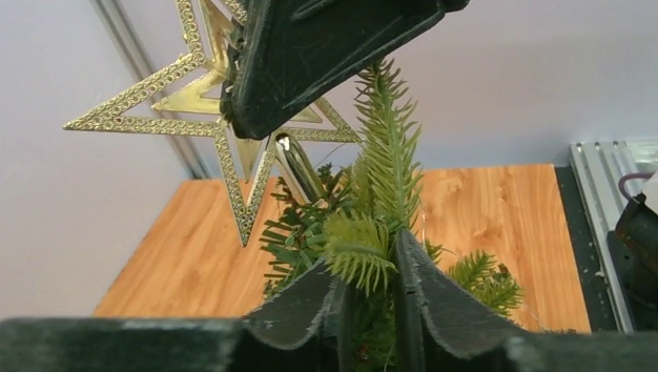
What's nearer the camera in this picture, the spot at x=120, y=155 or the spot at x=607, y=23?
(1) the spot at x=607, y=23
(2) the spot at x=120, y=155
1
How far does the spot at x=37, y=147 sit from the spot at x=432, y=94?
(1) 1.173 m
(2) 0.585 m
2
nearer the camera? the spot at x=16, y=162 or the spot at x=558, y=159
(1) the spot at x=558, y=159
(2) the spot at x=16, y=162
2
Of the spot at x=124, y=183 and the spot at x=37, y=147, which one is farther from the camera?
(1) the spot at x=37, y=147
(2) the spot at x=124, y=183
2
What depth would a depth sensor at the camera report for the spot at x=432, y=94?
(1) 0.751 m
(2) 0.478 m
1
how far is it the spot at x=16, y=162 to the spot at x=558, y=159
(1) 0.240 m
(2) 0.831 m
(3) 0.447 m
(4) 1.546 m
2
